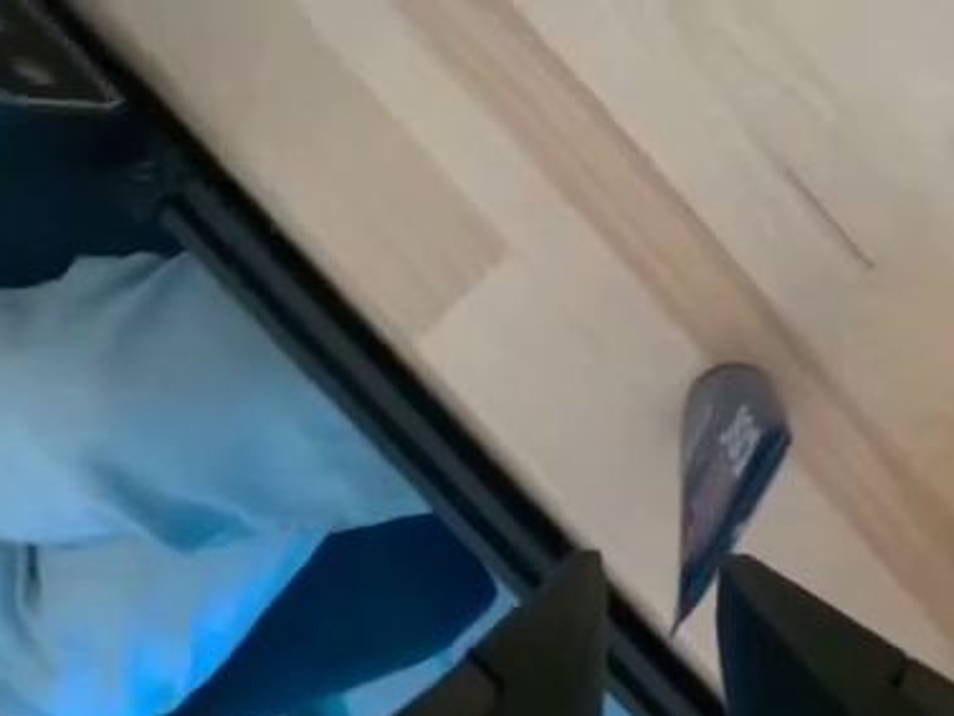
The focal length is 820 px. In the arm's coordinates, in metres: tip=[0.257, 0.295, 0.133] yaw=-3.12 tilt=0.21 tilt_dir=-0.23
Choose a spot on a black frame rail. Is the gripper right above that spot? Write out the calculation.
Black frame rail: pixel (175, 180)
Spot straight below the gripper: (712, 416)
Offset right in the picture ~ -0.169 m
Offset up in the picture ~ 0.054 m
Picture right, in the arm's axes = (cos(yaw), sin(yaw)) = (cos(-3.12), sin(-3.12)) = (-1.000, -0.022)
Picture up, in the arm's axes = (-sin(yaw), cos(yaw)) = (0.022, -1.000)
Move = offset right * picture right + offset up * picture up = -0.169 * (-1.000, -0.022) + 0.054 * (0.022, -1.000) = (0.170, -0.050) m
Goal = tip + move = (0.257, 0.295) + (0.170, -0.050) = (0.427, 0.245) m
Length of the move = sqrt(0.170**2 + (-0.050)**2) = 0.177 m
Lined up (within 0.02 m)? 0.177 >= 0.02, so no
